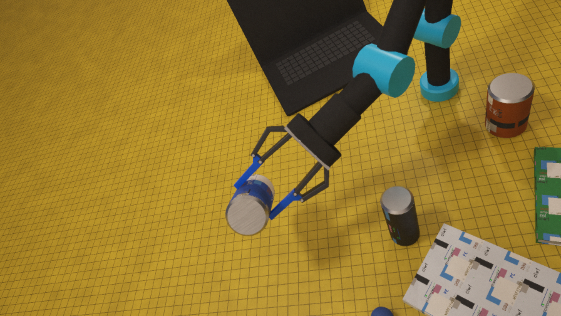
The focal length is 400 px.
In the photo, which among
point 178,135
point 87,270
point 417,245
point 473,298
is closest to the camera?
point 473,298

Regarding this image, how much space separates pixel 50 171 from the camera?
49.00 inches

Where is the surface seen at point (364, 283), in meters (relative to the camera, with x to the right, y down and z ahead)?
(0.151, 0.224, 0.710)

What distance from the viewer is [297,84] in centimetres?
106.1

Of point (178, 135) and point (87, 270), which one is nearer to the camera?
point (87, 270)

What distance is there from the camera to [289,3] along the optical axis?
1.102 m

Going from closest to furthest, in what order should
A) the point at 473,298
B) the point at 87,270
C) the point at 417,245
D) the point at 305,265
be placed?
the point at 473,298
the point at 417,245
the point at 305,265
the point at 87,270

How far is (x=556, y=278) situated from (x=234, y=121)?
780mm

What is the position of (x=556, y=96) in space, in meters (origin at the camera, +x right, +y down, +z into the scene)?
(0.552, -0.122, 0.791)

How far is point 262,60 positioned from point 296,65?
110 millimetres

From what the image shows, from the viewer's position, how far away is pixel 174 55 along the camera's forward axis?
138.8cm

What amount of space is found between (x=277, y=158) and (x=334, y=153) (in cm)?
36.2

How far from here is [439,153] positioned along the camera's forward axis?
80.8cm

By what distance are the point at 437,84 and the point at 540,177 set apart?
0.914 feet

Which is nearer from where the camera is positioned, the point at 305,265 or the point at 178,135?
the point at 305,265

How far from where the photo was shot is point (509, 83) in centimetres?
71.6

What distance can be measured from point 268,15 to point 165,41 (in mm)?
535

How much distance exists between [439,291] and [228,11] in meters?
1.177

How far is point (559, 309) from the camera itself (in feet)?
1.892

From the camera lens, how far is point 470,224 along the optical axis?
70.6 centimetres

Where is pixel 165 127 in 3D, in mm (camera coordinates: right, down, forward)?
(-340, -90, 1171)

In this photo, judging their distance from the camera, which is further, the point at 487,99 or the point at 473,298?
the point at 487,99

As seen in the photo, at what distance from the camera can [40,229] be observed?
1.100 m
